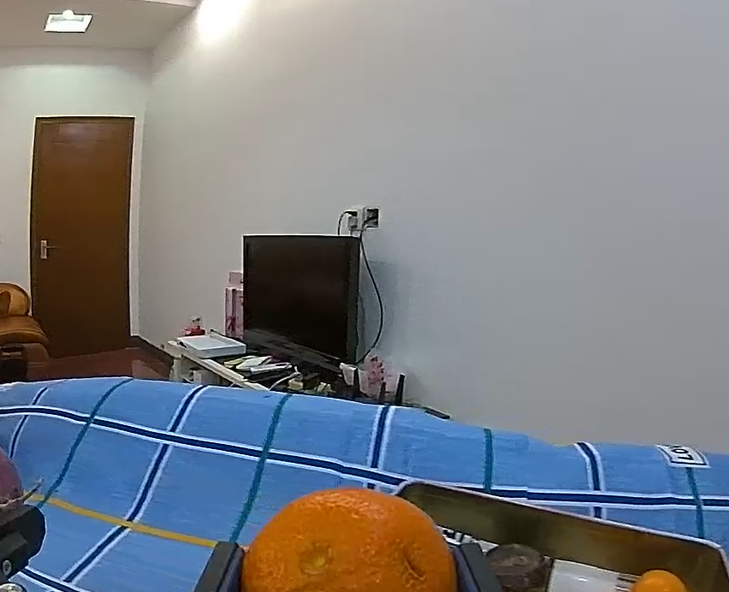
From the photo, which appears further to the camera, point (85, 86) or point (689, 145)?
point (85, 86)

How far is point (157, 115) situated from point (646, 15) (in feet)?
12.331

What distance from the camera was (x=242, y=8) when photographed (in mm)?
2819

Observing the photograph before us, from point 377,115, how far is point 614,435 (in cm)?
138.1

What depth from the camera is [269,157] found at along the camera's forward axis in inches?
99.47

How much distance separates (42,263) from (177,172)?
1.487 m

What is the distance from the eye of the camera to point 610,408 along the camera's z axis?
48.45 inches

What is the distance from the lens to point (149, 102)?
4.154 metres

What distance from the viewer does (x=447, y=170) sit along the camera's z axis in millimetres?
1674

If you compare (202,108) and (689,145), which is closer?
(689,145)

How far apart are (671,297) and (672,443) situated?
0.353 meters

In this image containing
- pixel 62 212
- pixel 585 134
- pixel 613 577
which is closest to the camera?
pixel 613 577

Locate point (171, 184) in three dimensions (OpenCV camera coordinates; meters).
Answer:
(-1.375, -0.867, 3.617)

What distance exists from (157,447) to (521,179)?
1335 mm

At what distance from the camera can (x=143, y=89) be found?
424.7 centimetres

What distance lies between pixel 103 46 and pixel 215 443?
4874mm

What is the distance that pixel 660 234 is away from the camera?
1.139 meters

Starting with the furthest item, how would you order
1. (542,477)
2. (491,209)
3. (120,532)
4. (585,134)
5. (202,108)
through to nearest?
(202,108)
(491,209)
(585,134)
(542,477)
(120,532)

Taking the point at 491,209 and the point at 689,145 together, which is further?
the point at 491,209

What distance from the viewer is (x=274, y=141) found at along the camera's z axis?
8.174 ft

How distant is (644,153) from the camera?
1.165m

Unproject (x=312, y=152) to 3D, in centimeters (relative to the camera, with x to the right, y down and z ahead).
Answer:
(-21.8, -63.7, 225.0)

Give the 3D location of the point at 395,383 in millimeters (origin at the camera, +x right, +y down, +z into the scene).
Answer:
(98, 274, 1632)
